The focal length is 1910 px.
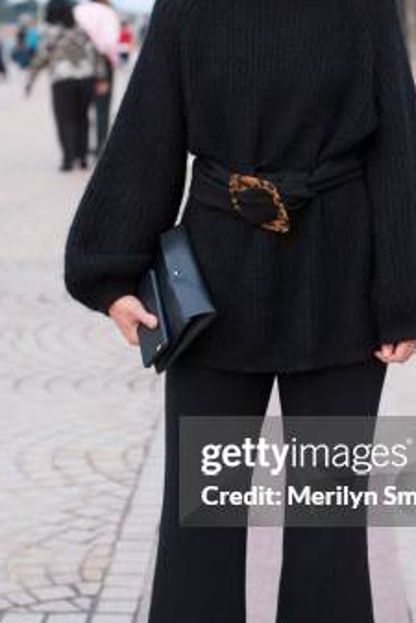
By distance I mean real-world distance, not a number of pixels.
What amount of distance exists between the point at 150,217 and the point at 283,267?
0.30 meters

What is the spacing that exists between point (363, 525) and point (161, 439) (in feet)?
10.2

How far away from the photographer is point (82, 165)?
18026 mm

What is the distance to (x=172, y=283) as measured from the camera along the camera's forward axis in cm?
360

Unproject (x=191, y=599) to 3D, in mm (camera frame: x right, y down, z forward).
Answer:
(-32, 565, 3756)

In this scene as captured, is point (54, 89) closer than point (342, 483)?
No

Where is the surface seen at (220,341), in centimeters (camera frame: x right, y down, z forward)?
(2, 6, 364)

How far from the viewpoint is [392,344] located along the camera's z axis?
3.61m

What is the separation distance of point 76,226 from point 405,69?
0.71 meters

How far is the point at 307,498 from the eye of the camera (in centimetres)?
370

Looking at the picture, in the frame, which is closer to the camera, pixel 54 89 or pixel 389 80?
pixel 389 80

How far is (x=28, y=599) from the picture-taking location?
5.00 meters

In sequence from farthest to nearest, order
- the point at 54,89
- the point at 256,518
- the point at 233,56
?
the point at 54,89
the point at 256,518
the point at 233,56

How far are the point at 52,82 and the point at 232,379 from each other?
13.7m

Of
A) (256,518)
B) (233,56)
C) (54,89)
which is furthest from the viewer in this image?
(54,89)

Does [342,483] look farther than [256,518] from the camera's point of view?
No

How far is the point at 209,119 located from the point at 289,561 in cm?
88

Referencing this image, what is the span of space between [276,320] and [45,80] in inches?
1789

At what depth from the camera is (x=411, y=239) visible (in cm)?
360

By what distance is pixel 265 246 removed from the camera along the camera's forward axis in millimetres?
3577

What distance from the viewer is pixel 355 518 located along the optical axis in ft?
12.2

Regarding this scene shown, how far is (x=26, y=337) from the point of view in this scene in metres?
8.89

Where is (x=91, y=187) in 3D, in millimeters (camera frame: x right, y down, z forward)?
(-227, -242, 3732)
